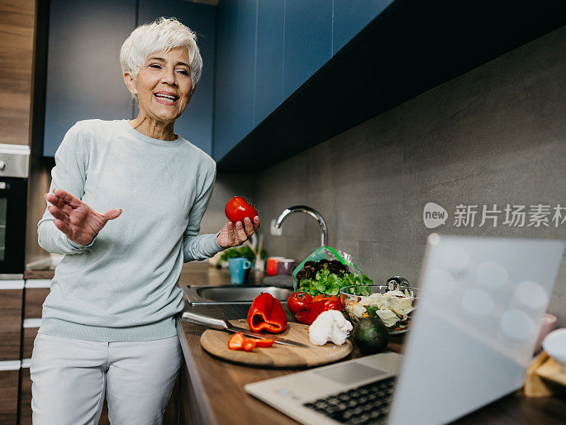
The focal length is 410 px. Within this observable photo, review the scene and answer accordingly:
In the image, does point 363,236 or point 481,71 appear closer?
point 481,71

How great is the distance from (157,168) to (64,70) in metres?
1.74

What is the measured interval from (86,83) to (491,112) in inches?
93.0

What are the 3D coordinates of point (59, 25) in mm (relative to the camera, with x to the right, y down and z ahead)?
(-1348, -1129, 2460)

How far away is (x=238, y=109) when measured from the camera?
1.91 meters

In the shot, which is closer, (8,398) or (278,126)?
(278,126)

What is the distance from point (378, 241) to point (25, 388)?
1.84 m

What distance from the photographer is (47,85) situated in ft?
8.03

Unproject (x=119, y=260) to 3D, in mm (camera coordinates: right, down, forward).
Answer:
(-459, 133, 1140)

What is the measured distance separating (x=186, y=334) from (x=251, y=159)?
1630 mm

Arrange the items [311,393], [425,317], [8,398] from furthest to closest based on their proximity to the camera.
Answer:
[8,398]
[311,393]
[425,317]

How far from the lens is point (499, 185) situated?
91cm

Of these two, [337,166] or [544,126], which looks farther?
[337,166]

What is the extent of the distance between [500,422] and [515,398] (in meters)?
0.10

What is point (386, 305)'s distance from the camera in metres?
0.93

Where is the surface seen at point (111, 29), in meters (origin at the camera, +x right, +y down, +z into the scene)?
(-1.07, -1.14, 2.54)

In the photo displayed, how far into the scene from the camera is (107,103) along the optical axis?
2541mm

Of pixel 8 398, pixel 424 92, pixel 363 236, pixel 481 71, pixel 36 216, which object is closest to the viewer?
pixel 481 71

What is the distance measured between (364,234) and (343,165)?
0.33 metres

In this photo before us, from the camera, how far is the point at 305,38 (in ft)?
3.50

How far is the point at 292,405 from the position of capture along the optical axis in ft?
1.74

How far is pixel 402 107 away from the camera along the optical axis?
1297 mm

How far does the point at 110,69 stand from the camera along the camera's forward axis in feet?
8.36
